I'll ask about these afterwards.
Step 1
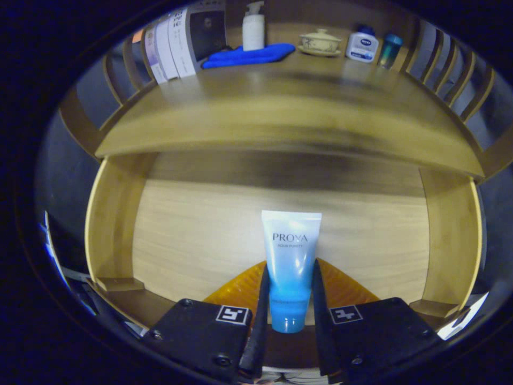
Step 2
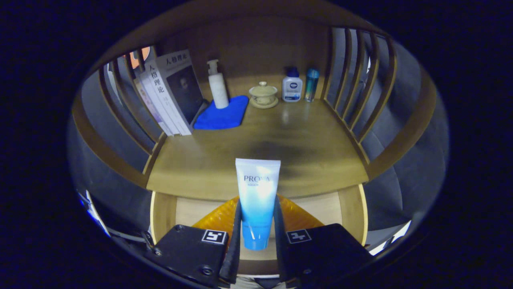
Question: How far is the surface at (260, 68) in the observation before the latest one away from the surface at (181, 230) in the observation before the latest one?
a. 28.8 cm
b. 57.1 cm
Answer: a.

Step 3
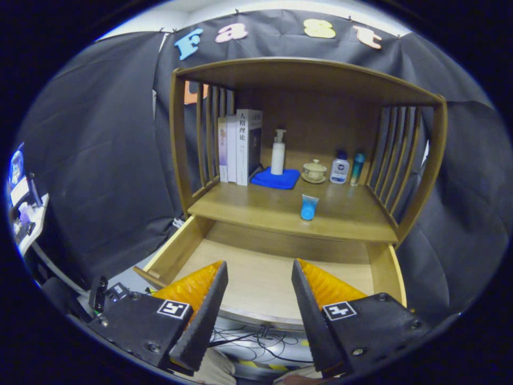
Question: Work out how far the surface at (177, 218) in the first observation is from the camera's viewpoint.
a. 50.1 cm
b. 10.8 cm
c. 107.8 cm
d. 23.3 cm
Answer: d.

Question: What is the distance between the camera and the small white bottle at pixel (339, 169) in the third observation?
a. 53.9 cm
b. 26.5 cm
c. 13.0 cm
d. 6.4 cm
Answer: a.

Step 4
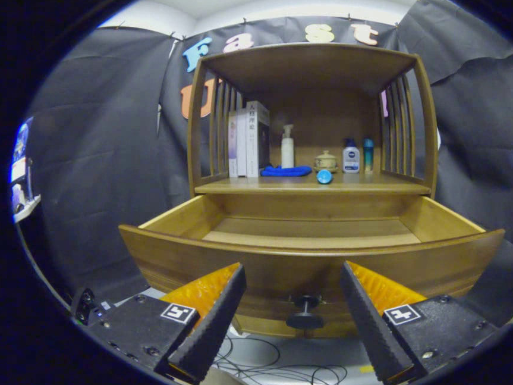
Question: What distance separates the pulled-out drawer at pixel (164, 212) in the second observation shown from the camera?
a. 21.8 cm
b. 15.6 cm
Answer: a.

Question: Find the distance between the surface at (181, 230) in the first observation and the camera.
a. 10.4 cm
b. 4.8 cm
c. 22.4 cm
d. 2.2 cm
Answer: c.

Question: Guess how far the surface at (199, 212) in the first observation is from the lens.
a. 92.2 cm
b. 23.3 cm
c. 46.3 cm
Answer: b.

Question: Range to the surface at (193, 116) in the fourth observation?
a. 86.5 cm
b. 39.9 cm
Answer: b.

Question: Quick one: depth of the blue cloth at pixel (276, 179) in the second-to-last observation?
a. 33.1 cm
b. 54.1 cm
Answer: b.

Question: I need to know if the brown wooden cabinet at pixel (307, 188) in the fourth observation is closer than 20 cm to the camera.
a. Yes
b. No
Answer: b.

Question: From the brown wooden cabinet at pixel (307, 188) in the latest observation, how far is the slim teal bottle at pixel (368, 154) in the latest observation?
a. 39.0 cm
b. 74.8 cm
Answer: a.

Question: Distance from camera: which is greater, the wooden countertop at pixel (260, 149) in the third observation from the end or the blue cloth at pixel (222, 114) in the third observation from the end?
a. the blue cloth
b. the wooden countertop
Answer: a.

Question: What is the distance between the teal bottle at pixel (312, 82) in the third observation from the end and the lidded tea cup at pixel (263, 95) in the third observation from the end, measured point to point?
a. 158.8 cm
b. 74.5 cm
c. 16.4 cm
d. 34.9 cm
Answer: c.

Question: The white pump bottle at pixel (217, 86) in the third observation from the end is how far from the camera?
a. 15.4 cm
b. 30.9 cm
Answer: b.

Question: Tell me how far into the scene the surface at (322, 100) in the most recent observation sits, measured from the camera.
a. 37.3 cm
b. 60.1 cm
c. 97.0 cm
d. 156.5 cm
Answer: b.

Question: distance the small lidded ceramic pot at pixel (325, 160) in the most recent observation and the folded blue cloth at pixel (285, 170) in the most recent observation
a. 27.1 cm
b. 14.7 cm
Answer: b.

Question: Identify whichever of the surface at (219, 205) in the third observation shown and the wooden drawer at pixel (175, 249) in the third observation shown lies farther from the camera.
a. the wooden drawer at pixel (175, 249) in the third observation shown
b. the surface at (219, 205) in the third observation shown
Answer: b.

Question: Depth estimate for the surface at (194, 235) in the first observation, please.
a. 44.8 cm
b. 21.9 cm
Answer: b.

